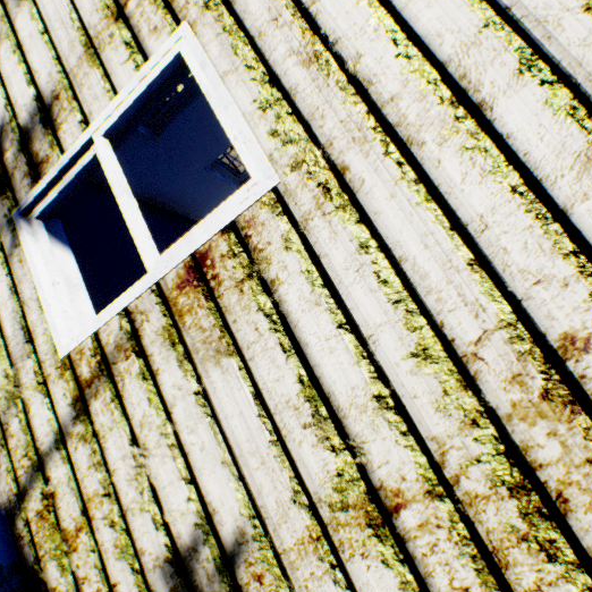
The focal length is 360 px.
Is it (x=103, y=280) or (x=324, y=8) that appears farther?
(x=103, y=280)

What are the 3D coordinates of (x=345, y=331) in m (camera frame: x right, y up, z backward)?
(0.19, -0.14, -1.40)

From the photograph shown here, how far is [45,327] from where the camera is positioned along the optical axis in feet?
7.01

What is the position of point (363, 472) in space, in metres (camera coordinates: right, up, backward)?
(0.25, -0.65, -1.34)

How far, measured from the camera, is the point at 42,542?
2.05m

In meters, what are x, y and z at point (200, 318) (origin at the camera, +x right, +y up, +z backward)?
(-0.44, -0.10, -1.69)

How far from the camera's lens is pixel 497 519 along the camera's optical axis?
3.82 feet

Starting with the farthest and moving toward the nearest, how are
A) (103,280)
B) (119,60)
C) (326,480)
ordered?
1. (103,280)
2. (119,60)
3. (326,480)

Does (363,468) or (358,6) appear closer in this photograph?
(363,468)

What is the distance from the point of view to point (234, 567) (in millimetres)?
1545

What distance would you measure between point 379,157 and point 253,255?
65 cm

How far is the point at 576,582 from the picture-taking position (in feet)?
3.52

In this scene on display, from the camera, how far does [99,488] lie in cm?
189

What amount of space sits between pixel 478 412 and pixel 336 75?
4.53ft

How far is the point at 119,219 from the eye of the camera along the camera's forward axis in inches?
190

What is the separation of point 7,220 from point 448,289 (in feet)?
8.77

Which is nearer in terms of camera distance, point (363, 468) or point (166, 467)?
point (363, 468)

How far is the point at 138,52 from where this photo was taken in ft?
6.37

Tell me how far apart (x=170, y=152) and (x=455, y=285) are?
4800 millimetres

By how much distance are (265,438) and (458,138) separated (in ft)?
4.47

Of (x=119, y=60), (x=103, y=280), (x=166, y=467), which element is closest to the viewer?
(x=166, y=467)

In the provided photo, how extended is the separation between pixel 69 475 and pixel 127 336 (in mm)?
870

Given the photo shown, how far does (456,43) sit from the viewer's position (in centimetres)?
129
